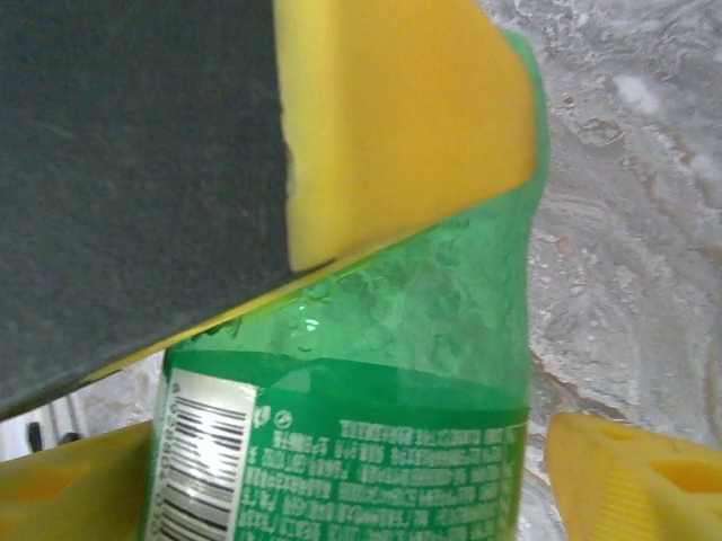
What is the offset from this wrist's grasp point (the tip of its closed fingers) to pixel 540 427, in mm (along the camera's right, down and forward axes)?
(80, 36, 106)

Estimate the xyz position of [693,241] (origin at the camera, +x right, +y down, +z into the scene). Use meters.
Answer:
(0.146, -0.013, 0.192)

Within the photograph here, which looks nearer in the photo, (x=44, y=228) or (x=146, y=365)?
(x=44, y=228)

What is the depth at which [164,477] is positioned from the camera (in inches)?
2.45

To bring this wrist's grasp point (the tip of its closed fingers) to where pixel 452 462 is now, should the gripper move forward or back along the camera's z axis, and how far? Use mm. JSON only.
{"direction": "back", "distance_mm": 32}

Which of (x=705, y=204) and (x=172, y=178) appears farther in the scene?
(x=705, y=204)

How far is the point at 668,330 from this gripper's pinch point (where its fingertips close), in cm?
15.9

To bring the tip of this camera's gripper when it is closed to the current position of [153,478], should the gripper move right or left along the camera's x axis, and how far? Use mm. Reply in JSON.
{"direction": "left", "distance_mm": 32}

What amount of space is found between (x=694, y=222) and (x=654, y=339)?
0.056 metres

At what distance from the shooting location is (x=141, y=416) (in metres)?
0.379

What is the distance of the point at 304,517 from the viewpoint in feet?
0.180

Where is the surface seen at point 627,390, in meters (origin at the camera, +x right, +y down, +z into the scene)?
(0.113, 0.051, 0.186)

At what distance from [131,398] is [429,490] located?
1.347 feet

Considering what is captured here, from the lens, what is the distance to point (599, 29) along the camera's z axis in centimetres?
25.7

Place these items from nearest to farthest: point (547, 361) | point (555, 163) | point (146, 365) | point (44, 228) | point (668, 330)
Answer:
1. point (44, 228)
2. point (668, 330)
3. point (547, 361)
4. point (555, 163)
5. point (146, 365)

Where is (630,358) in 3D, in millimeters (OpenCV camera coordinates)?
(116, 38, 189)

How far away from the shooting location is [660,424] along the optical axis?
17.5 cm

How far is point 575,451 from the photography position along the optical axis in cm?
8.2

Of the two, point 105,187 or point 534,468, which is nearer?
point 105,187

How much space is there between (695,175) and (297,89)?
228 millimetres

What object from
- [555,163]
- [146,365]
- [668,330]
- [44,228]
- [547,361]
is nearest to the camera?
[44,228]

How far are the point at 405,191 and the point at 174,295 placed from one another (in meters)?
0.024

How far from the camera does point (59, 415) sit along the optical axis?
46.6 cm

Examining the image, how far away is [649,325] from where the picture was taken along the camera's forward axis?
19.0 cm

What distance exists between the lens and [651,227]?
0.203m

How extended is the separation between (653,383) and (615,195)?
92 millimetres
